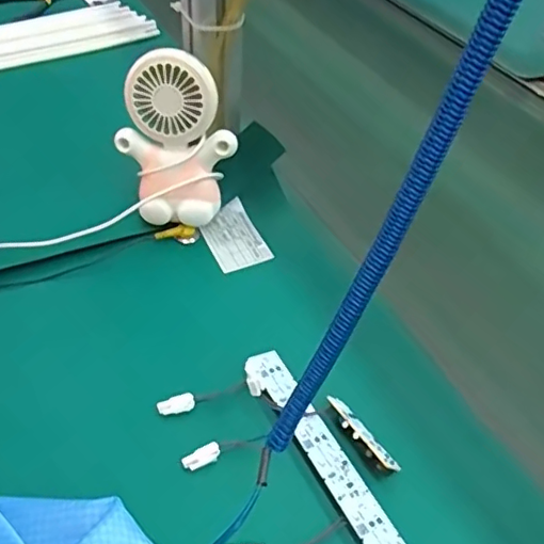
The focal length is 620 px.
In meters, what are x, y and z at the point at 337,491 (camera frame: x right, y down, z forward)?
(0.042, 0.141, 0.402)

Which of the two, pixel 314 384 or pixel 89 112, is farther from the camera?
pixel 89 112

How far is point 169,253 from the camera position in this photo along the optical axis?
57.7cm

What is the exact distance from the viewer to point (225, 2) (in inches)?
19.79

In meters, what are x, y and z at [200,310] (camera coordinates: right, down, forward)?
(-0.068, 0.037, 0.581)

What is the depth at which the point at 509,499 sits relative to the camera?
1.624 ft

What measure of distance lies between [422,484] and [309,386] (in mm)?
272

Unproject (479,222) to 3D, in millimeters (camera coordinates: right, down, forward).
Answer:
(171, -41, 525)

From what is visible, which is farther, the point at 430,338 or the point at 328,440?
the point at 430,338

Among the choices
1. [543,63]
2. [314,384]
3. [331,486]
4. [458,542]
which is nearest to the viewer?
[314,384]

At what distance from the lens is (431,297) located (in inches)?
20.58

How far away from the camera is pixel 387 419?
1.705ft

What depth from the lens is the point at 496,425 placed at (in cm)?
51.3

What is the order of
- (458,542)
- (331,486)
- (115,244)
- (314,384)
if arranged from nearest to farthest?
(314,384) → (331,486) → (458,542) → (115,244)

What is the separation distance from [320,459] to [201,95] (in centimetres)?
31.1

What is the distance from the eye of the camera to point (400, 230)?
0.802 feet

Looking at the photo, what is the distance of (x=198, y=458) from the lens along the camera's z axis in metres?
0.418

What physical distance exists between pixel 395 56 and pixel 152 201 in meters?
0.552

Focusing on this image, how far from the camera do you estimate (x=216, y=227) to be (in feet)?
1.963

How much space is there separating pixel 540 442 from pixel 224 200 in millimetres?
347

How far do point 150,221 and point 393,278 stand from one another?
0.739ft

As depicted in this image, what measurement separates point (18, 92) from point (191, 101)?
0.474 meters

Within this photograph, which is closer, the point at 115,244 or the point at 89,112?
the point at 115,244
